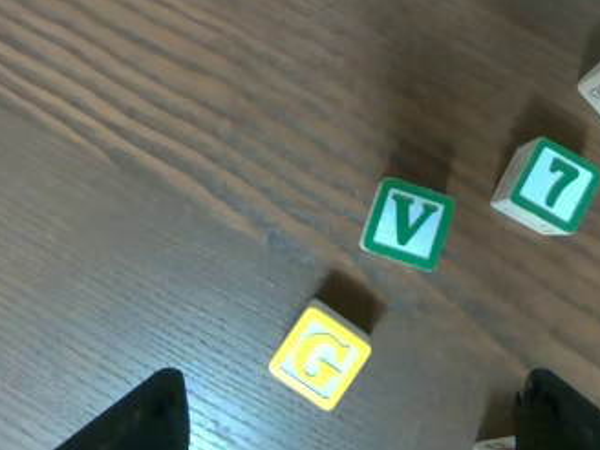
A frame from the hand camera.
Suppose I mirror this picture across its horizontal axis. Would the green-edged cube at (410, 214) then appear on the right or left? Format: JSON

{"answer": "right"}

Placing a thin print of this photo face down on a lightbox and looking down through the paper, which side would the green-edged cube at (410, 214) appear on: left or right? Format: JSON

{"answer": "left"}

